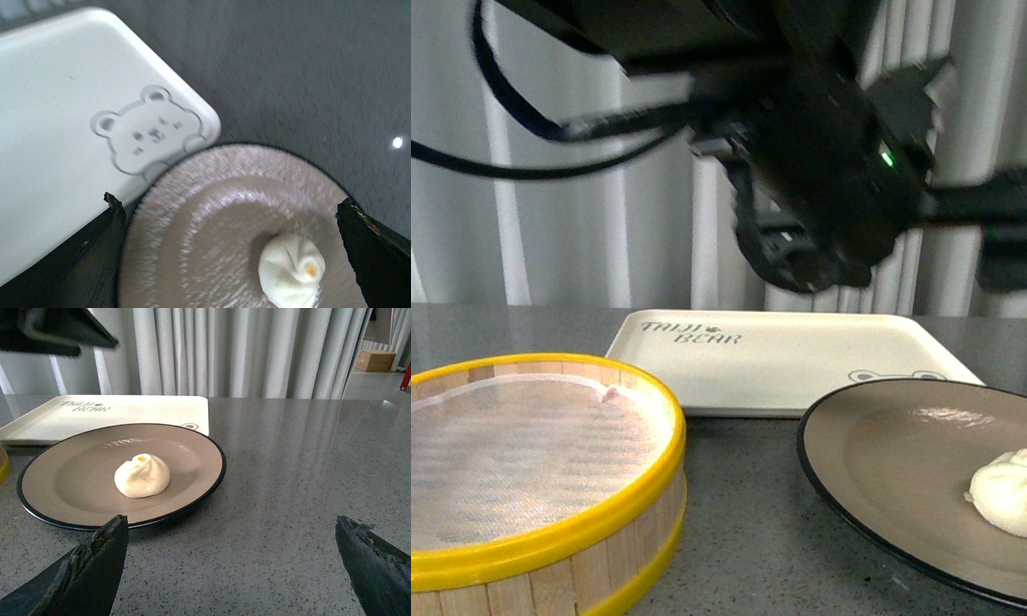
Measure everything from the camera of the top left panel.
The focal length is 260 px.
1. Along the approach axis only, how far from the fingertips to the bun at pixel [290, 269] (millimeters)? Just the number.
51
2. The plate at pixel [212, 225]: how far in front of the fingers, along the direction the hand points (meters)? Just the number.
0.085
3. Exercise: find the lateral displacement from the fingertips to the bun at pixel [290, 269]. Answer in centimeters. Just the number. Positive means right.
5.8
